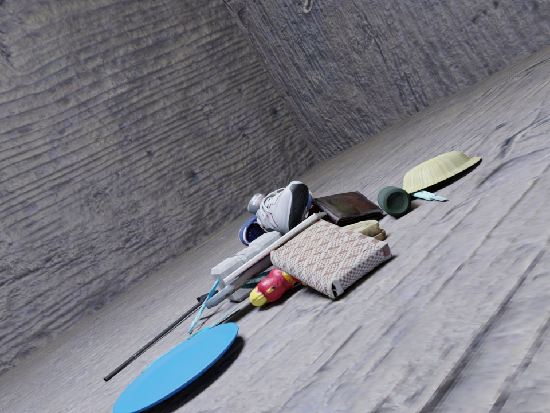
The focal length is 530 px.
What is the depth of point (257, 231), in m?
1.319
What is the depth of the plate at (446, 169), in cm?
110.7
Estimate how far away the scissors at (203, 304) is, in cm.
111.6
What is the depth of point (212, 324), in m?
1.002
